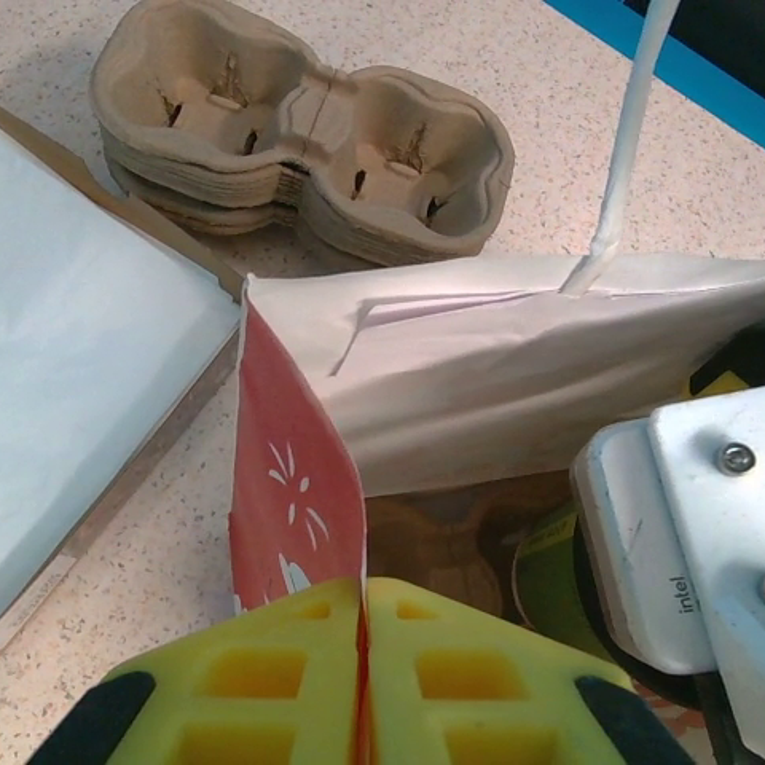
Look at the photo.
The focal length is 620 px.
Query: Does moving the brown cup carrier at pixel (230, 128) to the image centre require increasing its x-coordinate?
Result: Yes
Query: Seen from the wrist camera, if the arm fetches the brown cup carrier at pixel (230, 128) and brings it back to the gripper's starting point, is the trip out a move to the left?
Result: Yes
